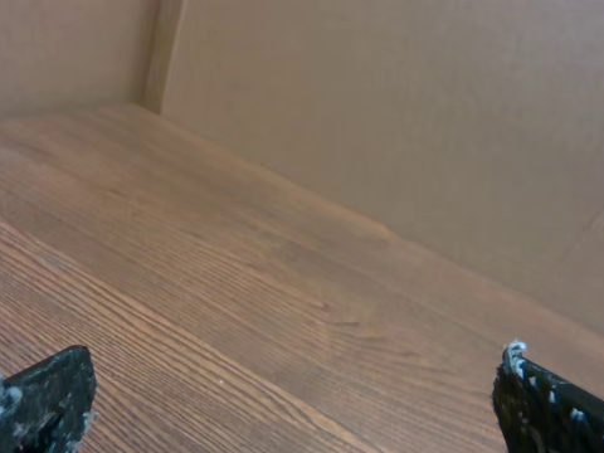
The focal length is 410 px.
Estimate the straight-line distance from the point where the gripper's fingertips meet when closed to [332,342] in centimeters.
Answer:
28.4

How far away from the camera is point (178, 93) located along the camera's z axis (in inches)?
27.23

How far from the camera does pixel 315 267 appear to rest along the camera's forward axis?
0.465 metres

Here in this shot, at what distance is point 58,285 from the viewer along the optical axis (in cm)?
31.9

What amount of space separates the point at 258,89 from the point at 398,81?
21.4 centimetres

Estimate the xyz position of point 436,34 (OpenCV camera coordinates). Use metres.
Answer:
(0.173, -0.248, 0.525)

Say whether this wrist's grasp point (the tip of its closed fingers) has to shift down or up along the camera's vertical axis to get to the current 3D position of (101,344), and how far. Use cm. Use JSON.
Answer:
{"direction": "down", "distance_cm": 4.9}

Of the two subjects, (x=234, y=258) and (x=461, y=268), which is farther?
(x=461, y=268)

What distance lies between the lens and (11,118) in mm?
527

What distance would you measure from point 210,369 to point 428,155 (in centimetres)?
42.3

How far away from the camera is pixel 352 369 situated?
1.142 feet

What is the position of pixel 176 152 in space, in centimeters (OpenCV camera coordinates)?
(-18.6, -10.9, 60.6)

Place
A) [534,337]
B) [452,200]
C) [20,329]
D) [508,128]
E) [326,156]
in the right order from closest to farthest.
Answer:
[20,329] < [534,337] < [508,128] < [452,200] < [326,156]

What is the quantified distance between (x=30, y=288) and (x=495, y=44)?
560 millimetres

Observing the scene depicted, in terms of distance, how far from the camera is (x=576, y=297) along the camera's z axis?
0.567 metres

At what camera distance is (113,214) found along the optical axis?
42.4cm

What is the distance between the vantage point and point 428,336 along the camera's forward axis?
423mm

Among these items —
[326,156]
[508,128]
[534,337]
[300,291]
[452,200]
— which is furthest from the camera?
[326,156]

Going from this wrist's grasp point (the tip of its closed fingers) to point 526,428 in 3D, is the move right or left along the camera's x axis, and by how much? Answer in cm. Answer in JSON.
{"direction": "right", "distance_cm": 4.7}

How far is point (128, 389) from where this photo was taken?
0.869 feet

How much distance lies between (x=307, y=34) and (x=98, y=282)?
1.446ft

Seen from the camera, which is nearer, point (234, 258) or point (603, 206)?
point (234, 258)

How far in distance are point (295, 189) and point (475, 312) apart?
308mm

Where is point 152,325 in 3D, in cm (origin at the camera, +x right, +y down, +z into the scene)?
(-11.6, 7.7, 31.7)

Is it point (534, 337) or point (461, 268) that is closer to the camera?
point (534, 337)

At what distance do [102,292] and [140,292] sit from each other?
0.094ft

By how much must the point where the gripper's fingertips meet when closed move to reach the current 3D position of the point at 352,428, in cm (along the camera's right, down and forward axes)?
(3.8, 11.4, 20.2)
